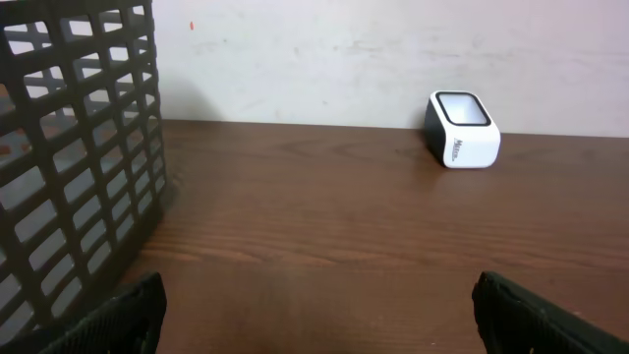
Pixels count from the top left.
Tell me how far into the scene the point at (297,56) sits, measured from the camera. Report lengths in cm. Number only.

55.5

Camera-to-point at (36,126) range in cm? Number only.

17.0

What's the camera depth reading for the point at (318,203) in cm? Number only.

40.8

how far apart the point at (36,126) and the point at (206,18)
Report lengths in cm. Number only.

42.5

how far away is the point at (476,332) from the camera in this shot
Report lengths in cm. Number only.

26.6

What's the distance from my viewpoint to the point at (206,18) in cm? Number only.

52.3

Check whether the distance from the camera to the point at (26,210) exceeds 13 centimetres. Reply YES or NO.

YES

